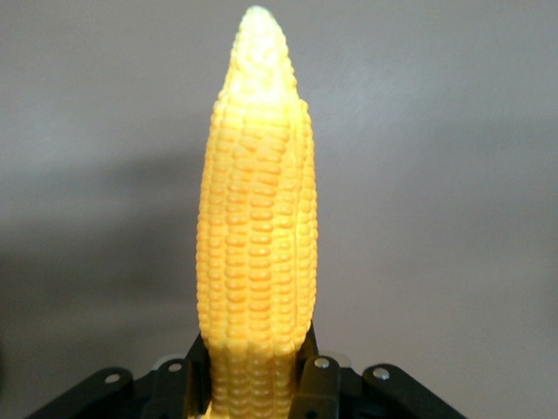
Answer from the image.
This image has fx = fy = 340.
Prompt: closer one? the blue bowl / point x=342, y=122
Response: This photo doesn't show any blue bowl.

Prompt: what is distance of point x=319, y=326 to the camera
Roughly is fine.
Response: About 39 cm.

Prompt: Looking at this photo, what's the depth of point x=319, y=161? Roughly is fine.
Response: About 35 cm.

